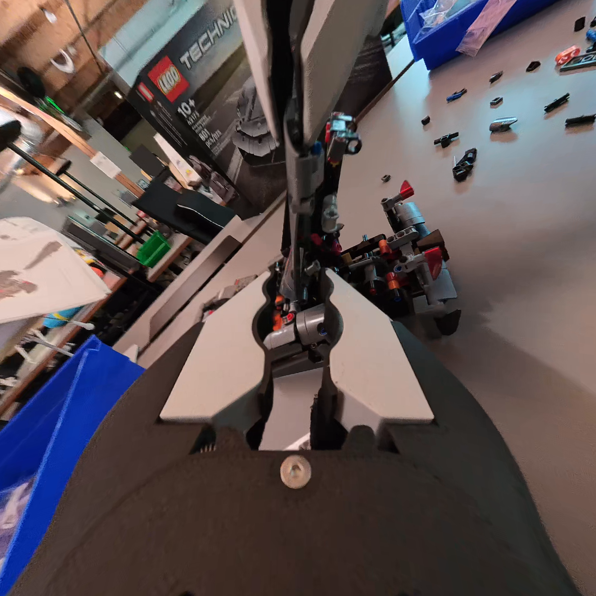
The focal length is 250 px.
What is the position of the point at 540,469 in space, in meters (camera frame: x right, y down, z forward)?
(0.106, 0.075, 0.109)

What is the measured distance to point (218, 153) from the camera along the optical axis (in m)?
0.428

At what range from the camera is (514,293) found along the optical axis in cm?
15.5

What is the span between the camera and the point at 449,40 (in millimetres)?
369

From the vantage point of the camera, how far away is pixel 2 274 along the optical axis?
38.5cm

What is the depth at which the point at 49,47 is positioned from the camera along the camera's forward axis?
420.7 centimetres

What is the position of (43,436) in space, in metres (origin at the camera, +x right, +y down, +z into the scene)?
(-0.329, 0.179, 0.323)

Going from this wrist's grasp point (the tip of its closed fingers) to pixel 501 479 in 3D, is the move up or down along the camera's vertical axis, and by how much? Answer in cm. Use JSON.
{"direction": "down", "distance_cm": 5.3}

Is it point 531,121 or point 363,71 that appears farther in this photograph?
point 363,71

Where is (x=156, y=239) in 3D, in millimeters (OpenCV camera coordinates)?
(-1029, -429, 1823)

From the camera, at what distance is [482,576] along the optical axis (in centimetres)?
3.8

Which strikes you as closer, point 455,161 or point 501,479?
point 501,479

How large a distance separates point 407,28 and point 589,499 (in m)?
0.565

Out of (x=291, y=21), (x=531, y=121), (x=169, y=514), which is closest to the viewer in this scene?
(x=169, y=514)

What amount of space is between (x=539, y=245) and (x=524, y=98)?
198mm

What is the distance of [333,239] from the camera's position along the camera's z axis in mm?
164

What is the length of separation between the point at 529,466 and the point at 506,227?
154 millimetres

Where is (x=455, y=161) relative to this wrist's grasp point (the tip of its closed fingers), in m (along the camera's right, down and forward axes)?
(0.160, -0.124, 0.103)

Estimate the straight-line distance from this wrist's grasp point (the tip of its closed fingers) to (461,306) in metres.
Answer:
0.114

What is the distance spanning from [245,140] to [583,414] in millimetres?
511

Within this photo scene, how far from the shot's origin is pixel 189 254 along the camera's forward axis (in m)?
2.187

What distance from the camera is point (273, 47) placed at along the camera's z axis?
84 mm

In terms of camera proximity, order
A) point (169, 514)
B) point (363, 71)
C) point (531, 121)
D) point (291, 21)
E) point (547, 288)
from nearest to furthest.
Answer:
point (169, 514)
point (291, 21)
point (547, 288)
point (531, 121)
point (363, 71)

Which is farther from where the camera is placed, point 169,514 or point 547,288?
point 547,288

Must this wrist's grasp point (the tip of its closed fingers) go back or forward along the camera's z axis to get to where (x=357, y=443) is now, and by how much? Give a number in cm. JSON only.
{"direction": "back", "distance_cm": 9.5}

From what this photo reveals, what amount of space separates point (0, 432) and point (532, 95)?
2.285 feet

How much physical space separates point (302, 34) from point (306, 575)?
13.1 cm
